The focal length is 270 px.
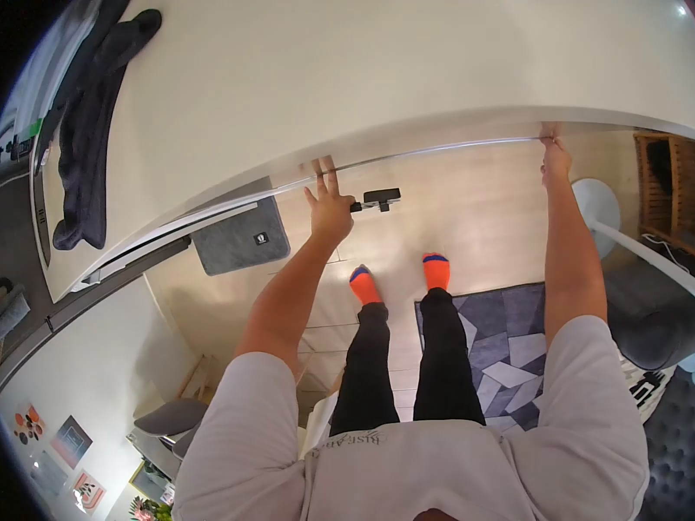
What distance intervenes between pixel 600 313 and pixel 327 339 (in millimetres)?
1187

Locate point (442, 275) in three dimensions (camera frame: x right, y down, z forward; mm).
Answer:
(360, 58, 977)

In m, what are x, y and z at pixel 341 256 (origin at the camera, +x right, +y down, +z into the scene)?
(-0.024, -0.017, 1.062)

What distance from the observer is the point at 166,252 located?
994mm

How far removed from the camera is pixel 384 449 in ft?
0.725

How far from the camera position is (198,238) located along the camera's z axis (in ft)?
3.924

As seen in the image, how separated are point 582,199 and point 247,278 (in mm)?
1482

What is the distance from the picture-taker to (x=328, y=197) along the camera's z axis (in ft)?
1.624

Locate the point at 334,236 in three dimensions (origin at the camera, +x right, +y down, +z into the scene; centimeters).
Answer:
(-2.3, -4.1, 46.4)

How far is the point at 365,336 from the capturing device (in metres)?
0.856

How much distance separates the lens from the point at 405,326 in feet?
3.487

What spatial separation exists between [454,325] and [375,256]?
0.411 meters

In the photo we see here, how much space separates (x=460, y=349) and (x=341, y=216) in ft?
1.552

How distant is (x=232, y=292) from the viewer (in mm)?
1258

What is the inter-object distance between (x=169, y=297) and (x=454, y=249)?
1566 millimetres

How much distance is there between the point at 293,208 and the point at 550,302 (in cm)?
98.9

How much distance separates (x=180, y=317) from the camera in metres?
1.370

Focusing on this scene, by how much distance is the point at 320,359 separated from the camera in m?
1.240
